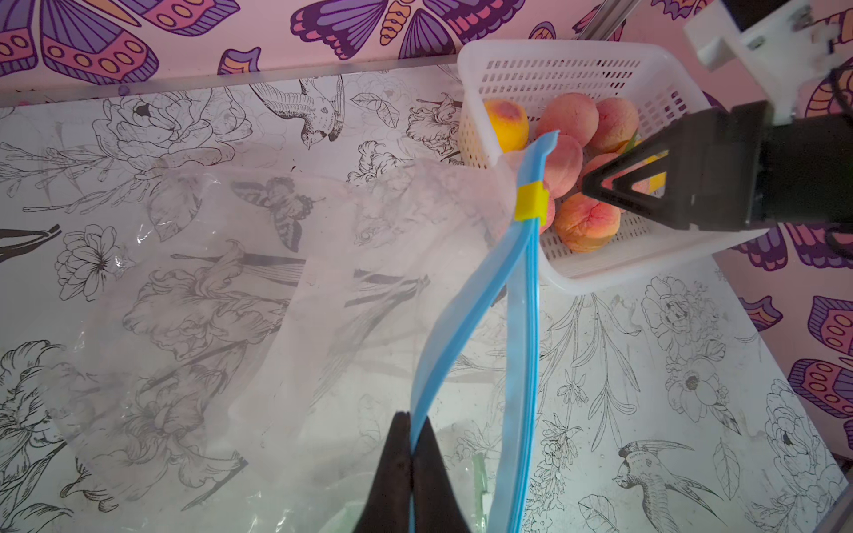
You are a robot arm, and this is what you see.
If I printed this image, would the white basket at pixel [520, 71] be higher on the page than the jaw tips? Yes.
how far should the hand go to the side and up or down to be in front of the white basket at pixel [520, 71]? Aiming the tool tip at the white basket without moving forward requires 12.3 cm to the right and 11.5 cm up.
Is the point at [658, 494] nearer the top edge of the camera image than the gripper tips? No.
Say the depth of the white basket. From the lens, the white basket is about 34.0 cm away.
